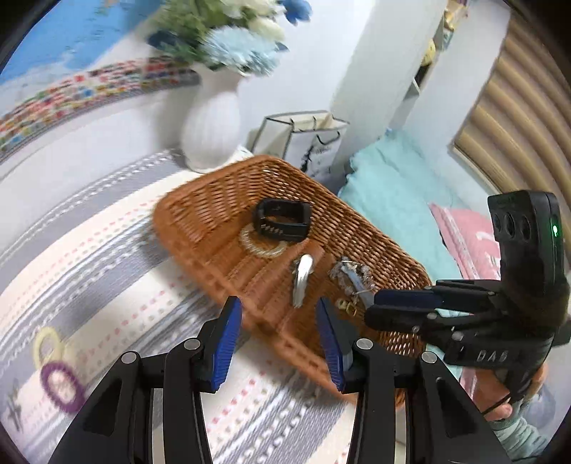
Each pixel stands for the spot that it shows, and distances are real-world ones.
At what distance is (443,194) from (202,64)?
92.9cm

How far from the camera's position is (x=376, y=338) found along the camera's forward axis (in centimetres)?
21.7

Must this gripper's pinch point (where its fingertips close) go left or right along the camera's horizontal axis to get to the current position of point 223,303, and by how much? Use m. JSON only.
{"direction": "left", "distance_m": 0.040}

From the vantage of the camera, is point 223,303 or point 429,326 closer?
point 429,326

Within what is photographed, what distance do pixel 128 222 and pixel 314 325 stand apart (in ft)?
0.827

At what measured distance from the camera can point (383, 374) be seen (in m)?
0.058

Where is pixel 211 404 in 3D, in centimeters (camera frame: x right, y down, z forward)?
(-6.0, 14.1, 14.8)

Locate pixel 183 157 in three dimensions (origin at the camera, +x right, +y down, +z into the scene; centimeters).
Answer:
(-16.4, -14.5, 32.5)

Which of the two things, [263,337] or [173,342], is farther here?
[173,342]

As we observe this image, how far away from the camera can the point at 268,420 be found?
15.1 centimetres

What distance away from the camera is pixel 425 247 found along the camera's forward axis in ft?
1.420

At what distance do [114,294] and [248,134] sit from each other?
44.4cm

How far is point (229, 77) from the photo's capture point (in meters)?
0.209

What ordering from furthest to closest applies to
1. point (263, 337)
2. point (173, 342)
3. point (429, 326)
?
1. point (173, 342)
2. point (263, 337)
3. point (429, 326)

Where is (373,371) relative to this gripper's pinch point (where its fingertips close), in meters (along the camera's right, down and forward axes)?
(0.032, 0.008, -0.070)

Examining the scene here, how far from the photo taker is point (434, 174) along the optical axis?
77.5 cm

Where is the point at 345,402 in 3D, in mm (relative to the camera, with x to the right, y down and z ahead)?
(67, 163, 176)

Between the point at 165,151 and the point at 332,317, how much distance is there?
0.362 m

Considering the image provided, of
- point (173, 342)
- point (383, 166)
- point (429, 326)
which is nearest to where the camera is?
point (429, 326)

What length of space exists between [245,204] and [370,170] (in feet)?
0.915

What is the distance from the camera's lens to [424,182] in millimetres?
690

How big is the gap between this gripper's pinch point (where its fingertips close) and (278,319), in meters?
0.081

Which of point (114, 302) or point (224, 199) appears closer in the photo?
point (114, 302)

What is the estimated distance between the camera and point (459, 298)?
133 mm

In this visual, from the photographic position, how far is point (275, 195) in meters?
0.296

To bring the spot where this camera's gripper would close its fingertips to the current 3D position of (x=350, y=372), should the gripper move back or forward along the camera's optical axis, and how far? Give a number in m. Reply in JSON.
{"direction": "back", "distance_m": 0.065}

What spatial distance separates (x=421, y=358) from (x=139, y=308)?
0.749 ft
